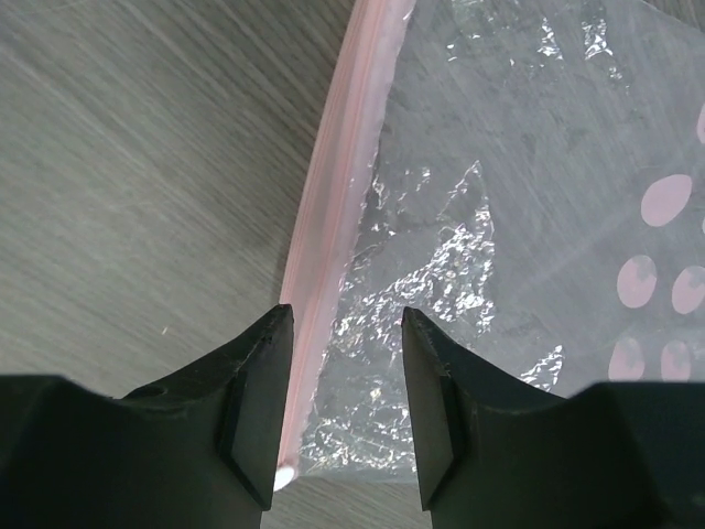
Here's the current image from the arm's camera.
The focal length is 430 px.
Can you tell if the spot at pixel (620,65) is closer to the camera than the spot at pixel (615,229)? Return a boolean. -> True
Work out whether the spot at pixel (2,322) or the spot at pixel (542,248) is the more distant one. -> Of the spot at pixel (2,322) and the spot at pixel (542,248), the one sitting further away is the spot at pixel (542,248).
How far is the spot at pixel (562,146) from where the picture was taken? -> The camera sees the spot at pixel (562,146) at a depth of 18.6 centimeters.
